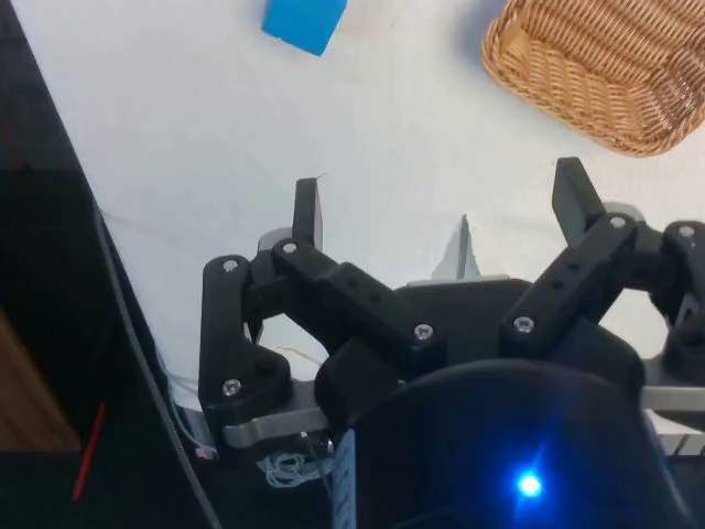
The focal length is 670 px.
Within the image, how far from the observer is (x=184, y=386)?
926 mm

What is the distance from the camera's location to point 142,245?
2.424 ft

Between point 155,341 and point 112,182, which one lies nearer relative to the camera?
point 112,182

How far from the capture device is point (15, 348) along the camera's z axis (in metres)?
0.969

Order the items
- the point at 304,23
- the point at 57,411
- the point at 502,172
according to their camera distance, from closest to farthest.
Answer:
the point at 304,23 → the point at 502,172 → the point at 57,411

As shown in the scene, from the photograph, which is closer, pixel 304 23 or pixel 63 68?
pixel 304 23

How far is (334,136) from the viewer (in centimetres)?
62.9

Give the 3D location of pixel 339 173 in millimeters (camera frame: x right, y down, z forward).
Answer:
(-15, -101, 659)

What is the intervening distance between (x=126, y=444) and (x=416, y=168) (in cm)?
73.2

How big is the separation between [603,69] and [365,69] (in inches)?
7.78

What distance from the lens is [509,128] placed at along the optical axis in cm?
61.8

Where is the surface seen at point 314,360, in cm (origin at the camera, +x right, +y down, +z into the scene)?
(-5.2, 11.0, 86.7)

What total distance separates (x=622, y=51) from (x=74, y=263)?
1060 mm

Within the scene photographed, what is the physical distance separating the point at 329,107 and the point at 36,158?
98.8cm

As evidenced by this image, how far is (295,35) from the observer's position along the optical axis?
0.505m

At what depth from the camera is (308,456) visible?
1.025m

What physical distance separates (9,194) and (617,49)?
1.218 m

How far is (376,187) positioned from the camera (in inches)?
26.46

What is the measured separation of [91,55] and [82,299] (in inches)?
29.82

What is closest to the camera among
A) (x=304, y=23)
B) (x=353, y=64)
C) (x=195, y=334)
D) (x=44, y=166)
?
(x=304, y=23)

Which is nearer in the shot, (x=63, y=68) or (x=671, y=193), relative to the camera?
(x=63, y=68)

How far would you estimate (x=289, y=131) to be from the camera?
2.053 ft

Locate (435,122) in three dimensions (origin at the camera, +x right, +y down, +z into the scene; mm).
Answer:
(74, -141, 615)
